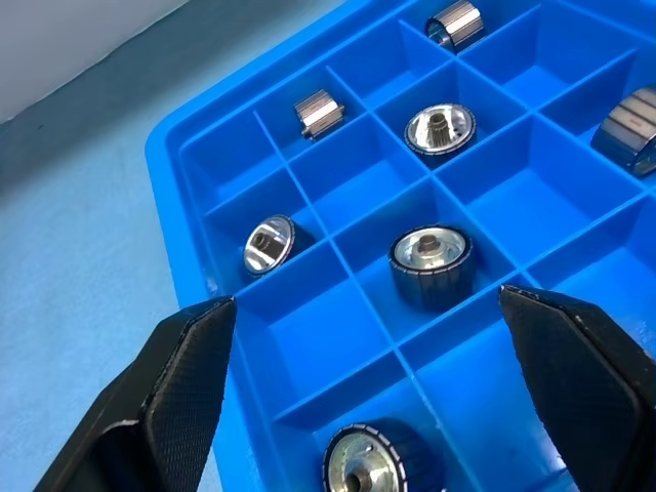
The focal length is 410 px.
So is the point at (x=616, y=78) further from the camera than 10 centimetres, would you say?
Yes.

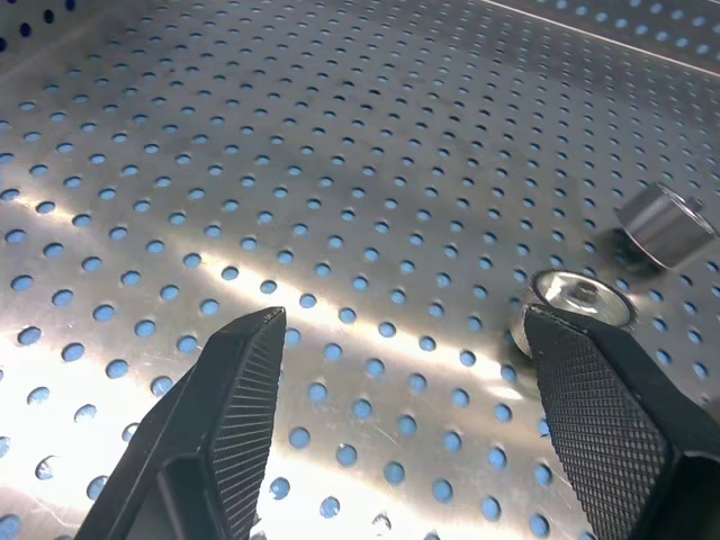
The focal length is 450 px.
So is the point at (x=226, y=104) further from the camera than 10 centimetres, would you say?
Yes.

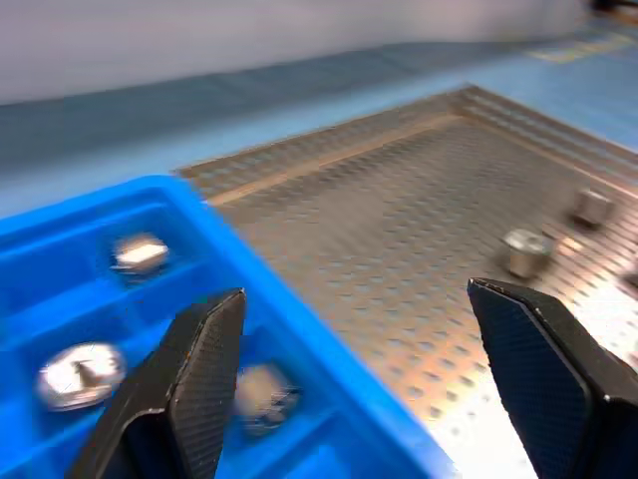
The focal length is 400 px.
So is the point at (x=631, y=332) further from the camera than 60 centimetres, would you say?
No.

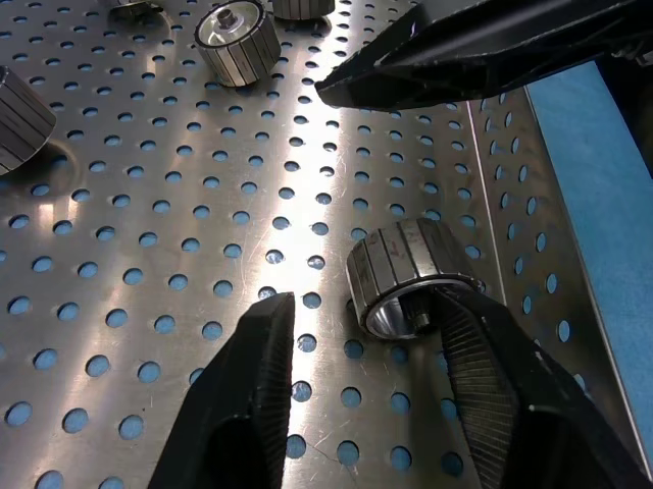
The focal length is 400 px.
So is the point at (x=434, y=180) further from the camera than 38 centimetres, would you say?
No.

